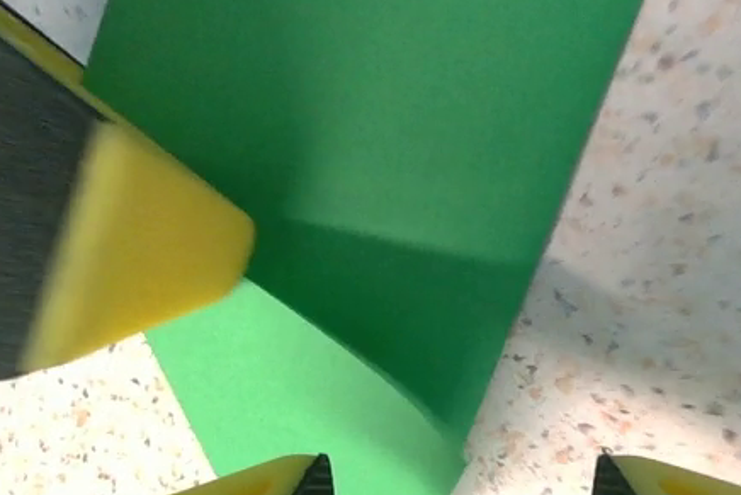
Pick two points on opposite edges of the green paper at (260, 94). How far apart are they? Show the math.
Real size ≈ 10.4 cm
Opposite edges: (100, 32), (558, 210)
Size in pixels = sqrt((558 - 100)^2 + (210 - 32)^2) = 491 px
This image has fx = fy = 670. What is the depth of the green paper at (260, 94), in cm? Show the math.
Depth = focal length * real size / size in pixels = 670 * 10.4 / 491 = 14.2 cm
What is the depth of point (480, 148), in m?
0.144
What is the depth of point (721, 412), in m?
0.134
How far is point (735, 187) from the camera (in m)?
0.133
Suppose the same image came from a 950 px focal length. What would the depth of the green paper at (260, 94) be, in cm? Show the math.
Depth = focal length * real size / size in pixels = 950 * 10.4 / 491 = 20.1 cm
